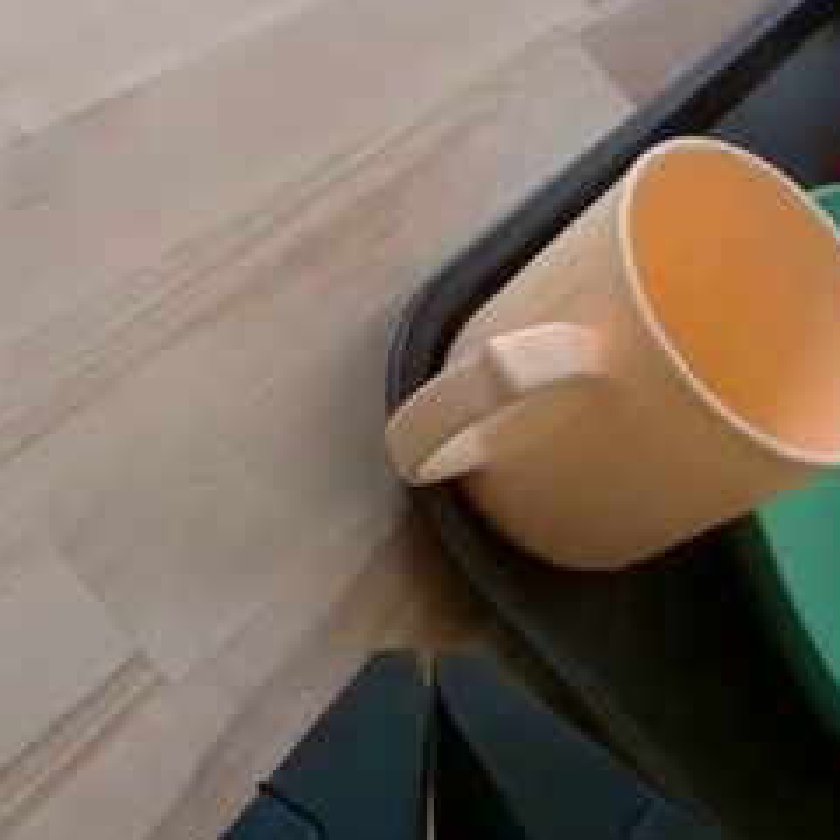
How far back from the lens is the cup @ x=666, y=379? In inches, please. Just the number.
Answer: 9.8
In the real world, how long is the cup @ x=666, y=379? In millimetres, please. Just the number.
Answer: 116
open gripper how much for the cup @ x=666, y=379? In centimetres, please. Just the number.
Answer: 8.0
